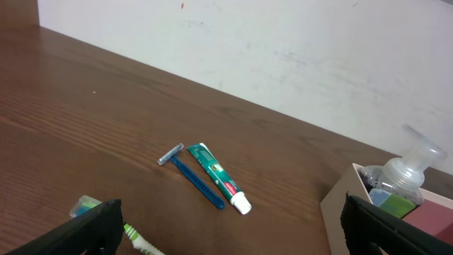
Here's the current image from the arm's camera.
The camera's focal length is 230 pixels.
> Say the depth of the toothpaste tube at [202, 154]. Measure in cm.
36.1 cm
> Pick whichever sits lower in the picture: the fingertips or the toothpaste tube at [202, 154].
The fingertips
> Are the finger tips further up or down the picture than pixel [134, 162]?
Down
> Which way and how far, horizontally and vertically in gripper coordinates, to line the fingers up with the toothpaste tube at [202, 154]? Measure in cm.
Left: 4.2 cm / down: 12.4 cm
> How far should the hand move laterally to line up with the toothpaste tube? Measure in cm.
Left: 4.2 cm
